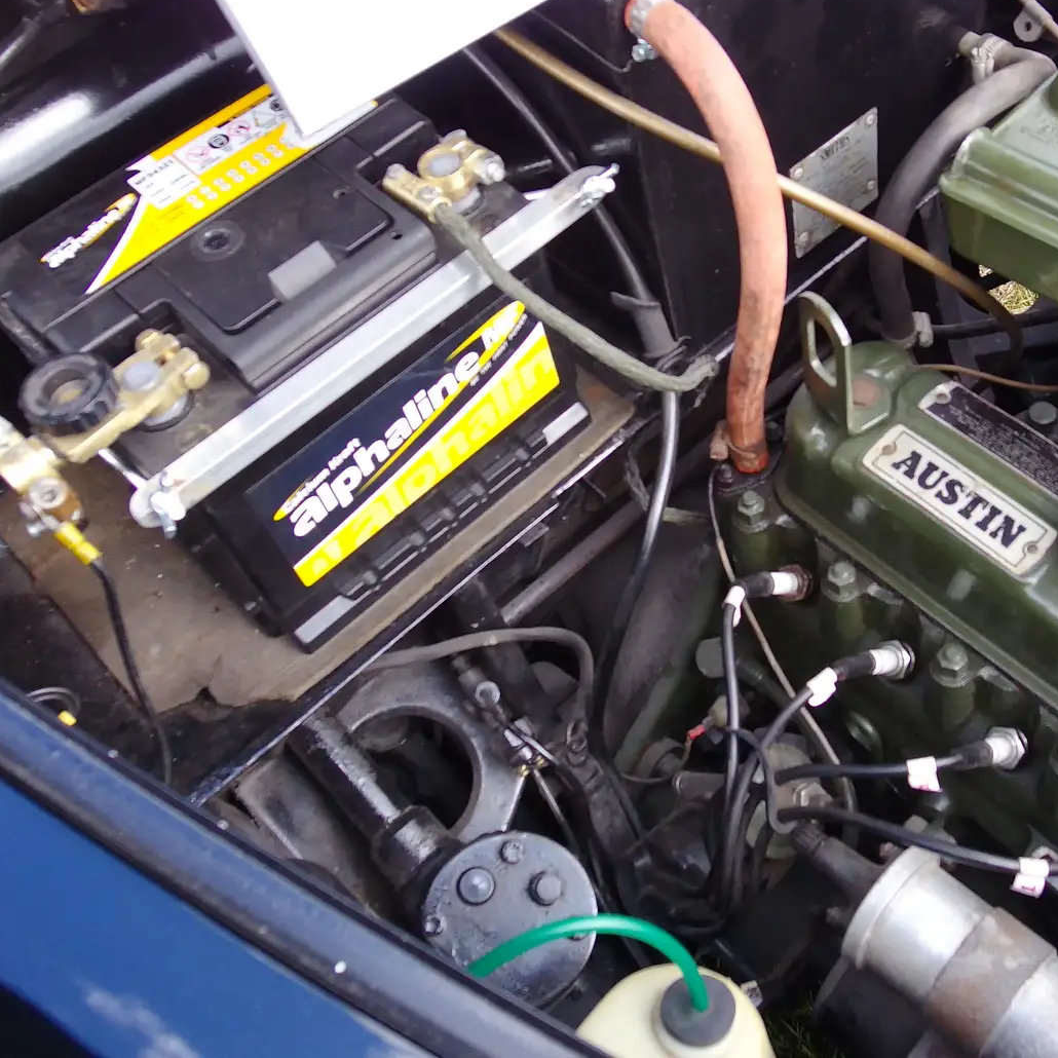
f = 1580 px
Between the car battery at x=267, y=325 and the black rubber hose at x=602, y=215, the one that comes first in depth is the car battery.
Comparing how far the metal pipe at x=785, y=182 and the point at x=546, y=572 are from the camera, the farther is the point at x=546, y=572.
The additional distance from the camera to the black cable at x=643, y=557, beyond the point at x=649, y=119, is 13 cm.
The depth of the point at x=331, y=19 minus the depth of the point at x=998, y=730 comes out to -18 cm.
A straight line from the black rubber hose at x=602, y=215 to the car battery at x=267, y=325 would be 22 cm long.
